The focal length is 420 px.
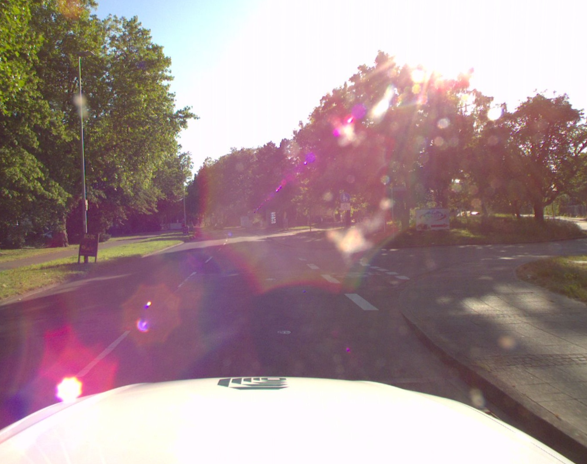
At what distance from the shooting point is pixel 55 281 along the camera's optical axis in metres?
11.5

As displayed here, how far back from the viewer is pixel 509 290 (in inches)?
323

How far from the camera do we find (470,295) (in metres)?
7.98

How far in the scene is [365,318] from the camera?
21.7ft

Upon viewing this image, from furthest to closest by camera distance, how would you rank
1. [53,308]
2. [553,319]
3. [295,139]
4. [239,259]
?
[295,139] > [239,259] > [53,308] > [553,319]

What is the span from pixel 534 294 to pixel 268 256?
1210 centimetres

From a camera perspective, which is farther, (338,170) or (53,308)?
(338,170)

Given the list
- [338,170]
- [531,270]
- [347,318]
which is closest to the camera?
[347,318]

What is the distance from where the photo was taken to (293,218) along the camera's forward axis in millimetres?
65273

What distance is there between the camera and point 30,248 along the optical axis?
105ft

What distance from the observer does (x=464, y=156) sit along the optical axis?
30.9 meters

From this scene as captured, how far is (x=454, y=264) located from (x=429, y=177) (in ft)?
46.0

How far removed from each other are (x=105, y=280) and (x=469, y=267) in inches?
405

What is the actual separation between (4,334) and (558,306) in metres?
8.26

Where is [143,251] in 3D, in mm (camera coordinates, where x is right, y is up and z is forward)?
(-8724, -1092, 23322)

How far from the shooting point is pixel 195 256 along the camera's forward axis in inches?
793

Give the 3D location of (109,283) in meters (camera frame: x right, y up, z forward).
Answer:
(-5.30, -1.45, 11.49)

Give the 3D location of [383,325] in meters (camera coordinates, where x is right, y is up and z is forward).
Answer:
(1.23, -1.30, 6.18)

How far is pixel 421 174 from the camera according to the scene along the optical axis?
28290 millimetres

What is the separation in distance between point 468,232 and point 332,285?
67.9 feet

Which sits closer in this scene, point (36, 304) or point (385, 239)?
point (36, 304)

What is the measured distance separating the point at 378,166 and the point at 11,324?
24143 mm
